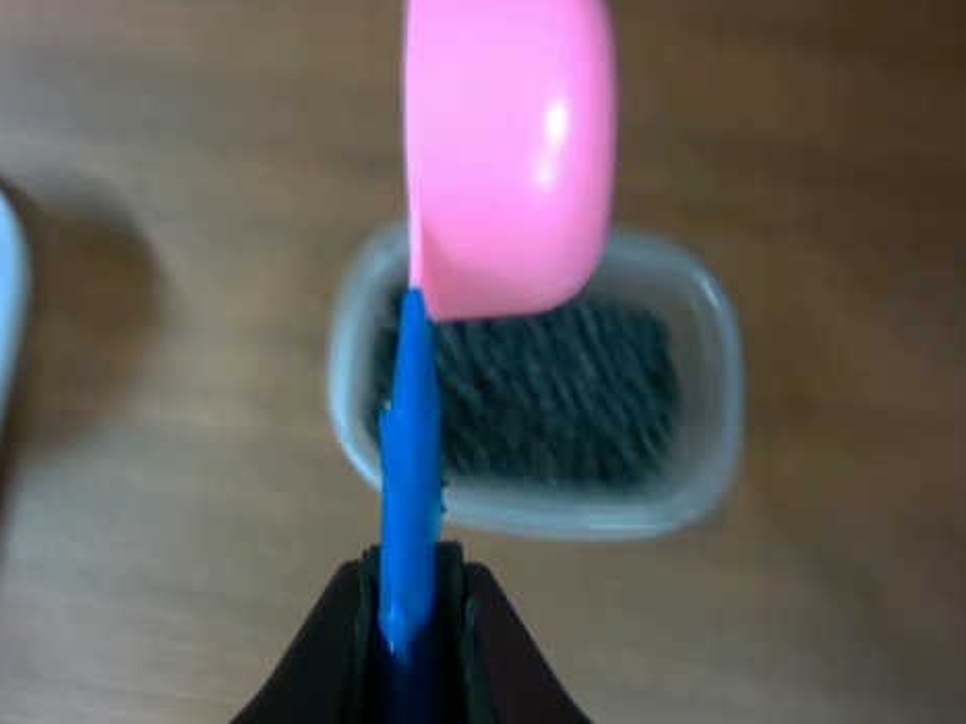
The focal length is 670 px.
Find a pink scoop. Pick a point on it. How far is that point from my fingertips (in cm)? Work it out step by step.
Where the fingertips would meet: pixel (415, 596), depth ≈ 9.5 cm
Pink scoop: pixel (509, 40), depth ≈ 10.4 cm
Ahead = object depth - fingertip depth = 10.4 - 9.5 = 0.9 cm
Right of the fingertips ≈ 1.5 cm
Down from the fingertips ≈ -8.3 cm
Straight-line distance = sqrt(ahead^2 + right^2 + down^2) = sqrt(0.9^2 + 1.5^2 + (-8.3)^2) = 8.5 cm
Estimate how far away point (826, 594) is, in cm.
32.0
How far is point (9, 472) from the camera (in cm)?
33.1
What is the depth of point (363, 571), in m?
0.086
